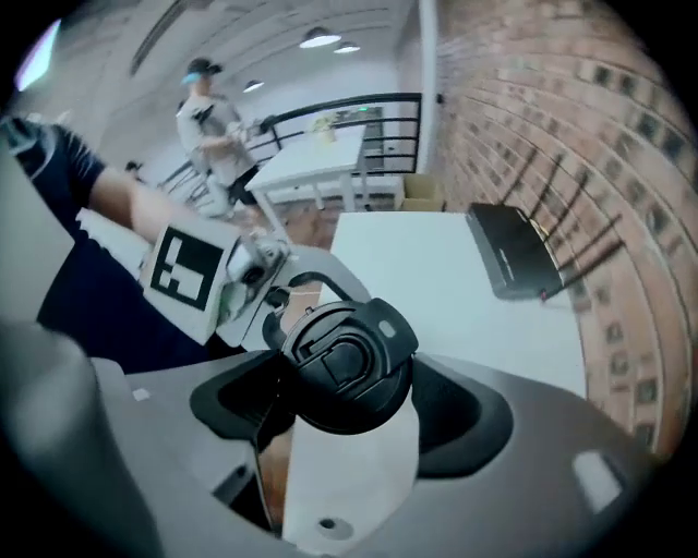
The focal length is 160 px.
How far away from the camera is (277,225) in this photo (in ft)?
3.18

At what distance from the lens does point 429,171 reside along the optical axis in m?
1.27

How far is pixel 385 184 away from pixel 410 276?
1605 mm

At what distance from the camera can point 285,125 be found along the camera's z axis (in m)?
1.18

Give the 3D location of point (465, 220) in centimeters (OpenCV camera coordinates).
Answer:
(30.1, -13.3, 35.9)

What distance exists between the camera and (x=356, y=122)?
1106mm

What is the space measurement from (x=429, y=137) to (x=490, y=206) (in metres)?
1.15

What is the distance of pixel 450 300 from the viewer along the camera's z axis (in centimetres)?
27.3

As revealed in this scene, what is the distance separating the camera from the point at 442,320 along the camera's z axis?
0.845 feet

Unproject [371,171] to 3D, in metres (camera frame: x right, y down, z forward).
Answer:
(0.250, -1.091, 1.597)

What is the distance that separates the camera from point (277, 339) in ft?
0.47

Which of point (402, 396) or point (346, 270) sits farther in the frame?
point (346, 270)

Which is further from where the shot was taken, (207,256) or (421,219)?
(421,219)

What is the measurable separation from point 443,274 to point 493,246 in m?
0.12

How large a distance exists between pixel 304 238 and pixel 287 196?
83.0cm

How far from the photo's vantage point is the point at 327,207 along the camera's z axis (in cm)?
170.5

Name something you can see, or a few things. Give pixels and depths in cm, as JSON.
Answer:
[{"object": "lid", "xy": [344, 366], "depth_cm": 8.5}]

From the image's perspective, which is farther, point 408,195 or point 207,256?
point 408,195
